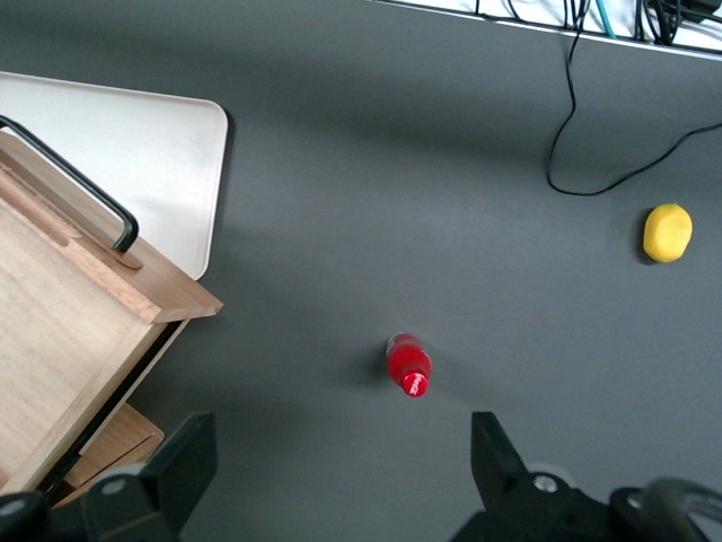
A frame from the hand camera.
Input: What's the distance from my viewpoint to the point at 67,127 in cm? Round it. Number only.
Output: 64
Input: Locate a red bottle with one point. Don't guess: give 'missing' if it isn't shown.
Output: 408,364
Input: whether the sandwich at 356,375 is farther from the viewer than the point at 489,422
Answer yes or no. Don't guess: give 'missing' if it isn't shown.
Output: missing
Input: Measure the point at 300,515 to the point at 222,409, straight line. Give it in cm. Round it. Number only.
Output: 20
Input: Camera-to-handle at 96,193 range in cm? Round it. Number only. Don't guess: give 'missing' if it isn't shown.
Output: 37
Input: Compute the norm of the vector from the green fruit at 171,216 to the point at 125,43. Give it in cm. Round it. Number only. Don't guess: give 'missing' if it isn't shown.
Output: missing
